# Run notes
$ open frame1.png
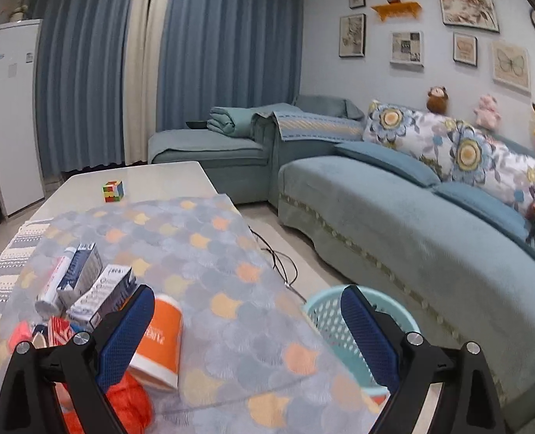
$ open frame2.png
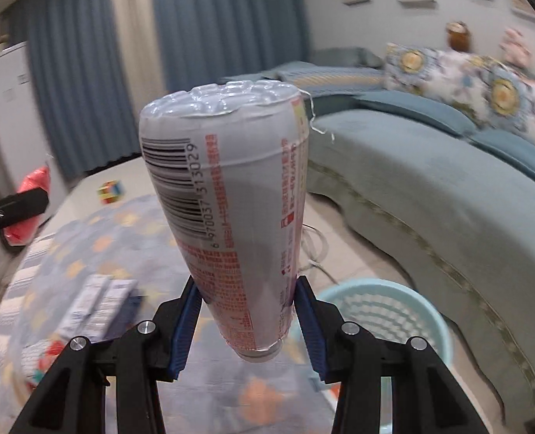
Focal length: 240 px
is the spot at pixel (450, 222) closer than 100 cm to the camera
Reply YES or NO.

YES.

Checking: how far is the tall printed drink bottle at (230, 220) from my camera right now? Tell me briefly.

Estimated at 6.0 cm.

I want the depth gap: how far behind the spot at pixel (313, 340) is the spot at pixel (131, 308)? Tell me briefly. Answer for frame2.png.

Around 21.2 cm deeper.

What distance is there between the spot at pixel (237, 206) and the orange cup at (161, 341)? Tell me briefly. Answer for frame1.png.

Looks like 139.8 cm.

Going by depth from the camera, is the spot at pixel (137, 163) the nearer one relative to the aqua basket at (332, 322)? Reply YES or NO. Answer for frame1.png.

NO.

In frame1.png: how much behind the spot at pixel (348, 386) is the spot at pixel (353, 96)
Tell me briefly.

Approximately 156.9 cm.

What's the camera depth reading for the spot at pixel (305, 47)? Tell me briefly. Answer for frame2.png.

About 200.5 cm from the camera.

